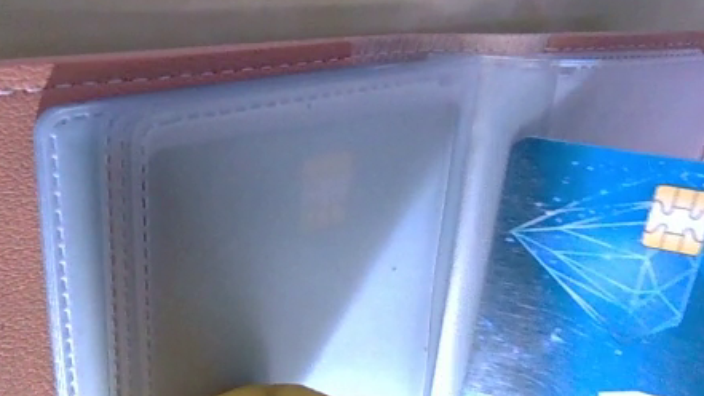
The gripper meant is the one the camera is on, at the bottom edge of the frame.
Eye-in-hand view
end effector to the blue credit card at <615, 312> axial: 1.2 cm
left or right from the gripper to the blue credit card at <615, 312>: Right
in-hand camera vertical offset from the gripper's centerline to the blue credit card at <615, 312>: Up: 0.4 cm
